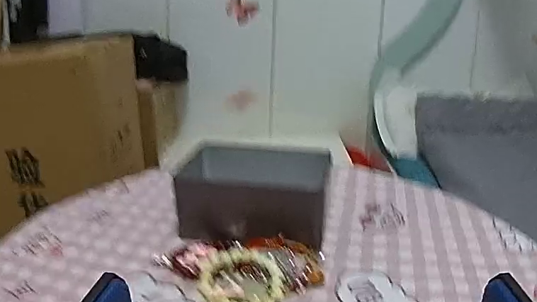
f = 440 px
Input: Splitting the photo down the middle, which half would be wrong to throw away if the part of the cardboard box seen at (48,123) is needed, right or left?
(a) left
(b) right
Output: a
Input: Should the camera pan right to bring the cardboard box seen at (48,123) to the centre of the shot?
(a) no
(b) yes
Output: a
